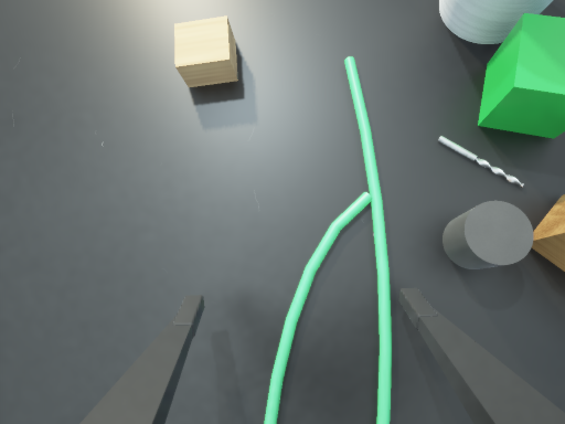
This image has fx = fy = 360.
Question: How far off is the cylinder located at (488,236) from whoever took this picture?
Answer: 16.1 centimeters

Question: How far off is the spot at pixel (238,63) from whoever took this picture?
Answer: 22.9 centimeters

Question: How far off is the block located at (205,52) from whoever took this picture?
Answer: 20.8 centimeters

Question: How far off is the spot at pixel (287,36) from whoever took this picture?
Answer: 22.9 centimeters

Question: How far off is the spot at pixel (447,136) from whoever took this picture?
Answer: 20.4 centimeters

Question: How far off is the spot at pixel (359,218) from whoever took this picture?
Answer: 19.9 centimeters

